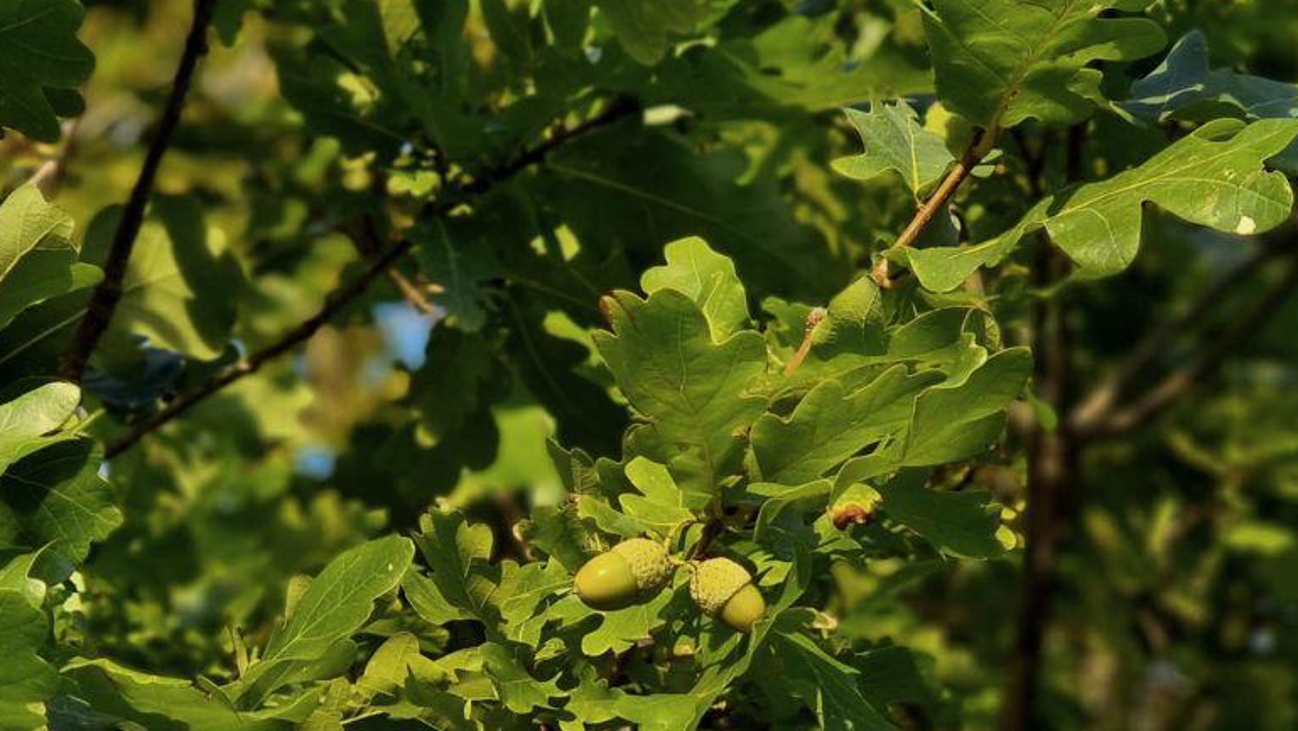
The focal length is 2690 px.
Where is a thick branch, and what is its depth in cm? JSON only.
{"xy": [370, 274], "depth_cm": 92.7}
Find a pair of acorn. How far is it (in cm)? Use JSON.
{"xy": [654, 576], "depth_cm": 69.3}
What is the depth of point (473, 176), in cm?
88.9
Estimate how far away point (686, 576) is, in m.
0.700
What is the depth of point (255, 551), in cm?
113.7
